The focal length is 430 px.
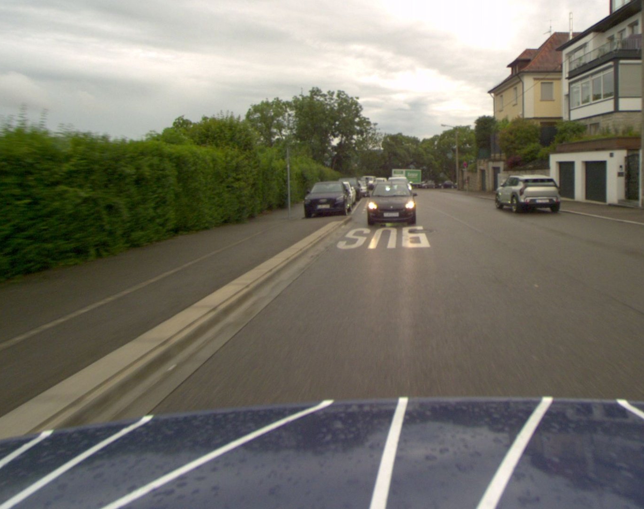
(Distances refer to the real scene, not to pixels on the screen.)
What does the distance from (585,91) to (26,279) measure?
3066cm

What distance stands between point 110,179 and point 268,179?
12.0 metres

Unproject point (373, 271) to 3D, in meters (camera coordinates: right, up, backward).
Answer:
(1.01, -0.30, -7.99)

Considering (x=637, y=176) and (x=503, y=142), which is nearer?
(x=637, y=176)

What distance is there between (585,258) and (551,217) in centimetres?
803

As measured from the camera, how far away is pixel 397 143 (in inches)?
2964

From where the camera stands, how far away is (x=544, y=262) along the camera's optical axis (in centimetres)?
761

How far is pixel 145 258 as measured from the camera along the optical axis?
31.4 ft

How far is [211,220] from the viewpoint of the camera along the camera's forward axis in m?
13.8

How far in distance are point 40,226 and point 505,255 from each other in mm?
8176

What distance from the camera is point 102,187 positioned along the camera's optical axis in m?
8.80

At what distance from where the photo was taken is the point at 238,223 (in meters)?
16.6

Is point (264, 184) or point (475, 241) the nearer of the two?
point (475, 241)

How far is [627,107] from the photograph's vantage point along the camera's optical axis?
65.6ft

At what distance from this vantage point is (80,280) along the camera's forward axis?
309 inches

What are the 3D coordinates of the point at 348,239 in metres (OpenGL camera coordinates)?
(0.83, 0.43, -12.06)

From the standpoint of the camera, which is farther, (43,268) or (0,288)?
(43,268)

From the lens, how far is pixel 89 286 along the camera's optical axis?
7.43 m

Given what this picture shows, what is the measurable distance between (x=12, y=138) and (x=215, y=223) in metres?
6.89

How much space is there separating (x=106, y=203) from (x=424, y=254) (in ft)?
20.8

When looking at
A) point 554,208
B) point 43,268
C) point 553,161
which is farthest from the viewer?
point 553,161

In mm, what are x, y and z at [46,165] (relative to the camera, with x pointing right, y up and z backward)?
(-4155, 1449, -7440)

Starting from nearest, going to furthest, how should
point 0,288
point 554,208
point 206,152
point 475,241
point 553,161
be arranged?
1. point 0,288
2. point 475,241
3. point 206,152
4. point 554,208
5. point 553,161
